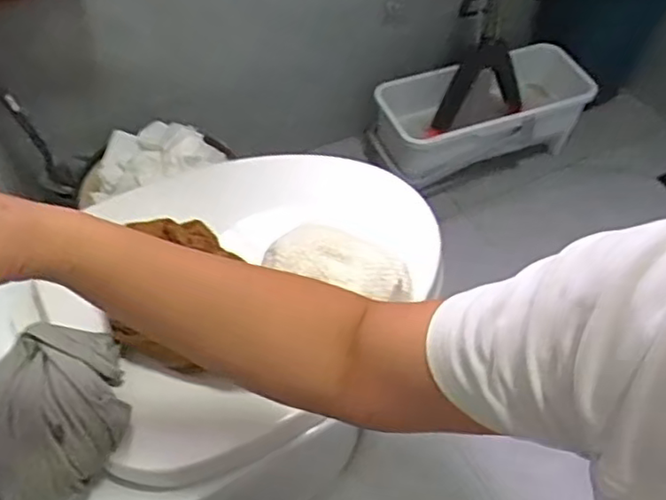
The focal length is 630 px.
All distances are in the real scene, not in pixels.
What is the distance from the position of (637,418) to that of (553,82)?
1.22 m

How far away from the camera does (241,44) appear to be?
127.9 centimetres

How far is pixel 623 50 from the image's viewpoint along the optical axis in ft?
5.01

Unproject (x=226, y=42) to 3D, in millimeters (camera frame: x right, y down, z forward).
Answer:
(-215, -417, 1268)

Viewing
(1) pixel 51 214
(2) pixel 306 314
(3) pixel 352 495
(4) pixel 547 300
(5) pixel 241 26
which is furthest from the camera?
(5) pixel 241 26

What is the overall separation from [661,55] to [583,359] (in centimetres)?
152.1

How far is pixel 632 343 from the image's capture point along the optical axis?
0.831 ft

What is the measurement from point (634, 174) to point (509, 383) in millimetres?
1293

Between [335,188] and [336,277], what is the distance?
0.21 metres

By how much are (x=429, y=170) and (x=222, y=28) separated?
498mm

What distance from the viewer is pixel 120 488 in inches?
24.23

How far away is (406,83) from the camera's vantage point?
130.1 centimetres

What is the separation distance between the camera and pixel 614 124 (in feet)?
4.91

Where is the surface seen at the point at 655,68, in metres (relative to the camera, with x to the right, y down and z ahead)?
(0.785, -0.441, 1.535)

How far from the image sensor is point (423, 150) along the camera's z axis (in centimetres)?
124.7

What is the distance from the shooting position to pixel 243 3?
3.778 feet

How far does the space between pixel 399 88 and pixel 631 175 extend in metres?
0.57

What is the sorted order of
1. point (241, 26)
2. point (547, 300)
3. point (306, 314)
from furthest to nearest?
1. point (241, 26)
2. point (306, 314)
3. point (547, 300)

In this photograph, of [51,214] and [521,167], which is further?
[521,167]

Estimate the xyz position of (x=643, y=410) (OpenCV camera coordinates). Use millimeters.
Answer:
(127, 66, 257)

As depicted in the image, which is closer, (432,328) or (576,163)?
(432,328)

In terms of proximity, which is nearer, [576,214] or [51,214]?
[51,214]

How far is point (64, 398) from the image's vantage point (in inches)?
21.70
